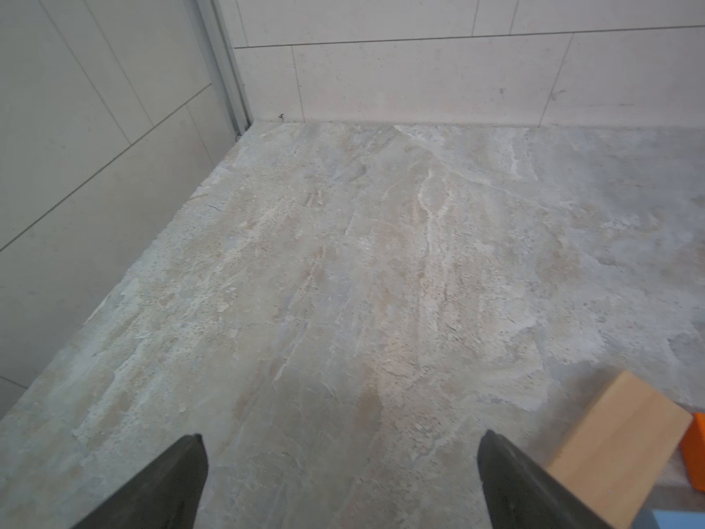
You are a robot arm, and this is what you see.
What's the z-distance of pixel (678,270) from the camera? Give it in centimeters.
20.8 centimeters
Roughly how far is pixel (517,505) from pixel (671,231) in the actual scene? Give it in centimeters.
26.6 centimeters
What's the length of the vector from the plain wood block near (614,454) to pixel (70,146)? Give it in centimeters.
40.3 centimeters
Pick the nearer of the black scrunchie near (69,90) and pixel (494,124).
not in this picture
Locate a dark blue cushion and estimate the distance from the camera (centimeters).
can't see any dark blue cushion
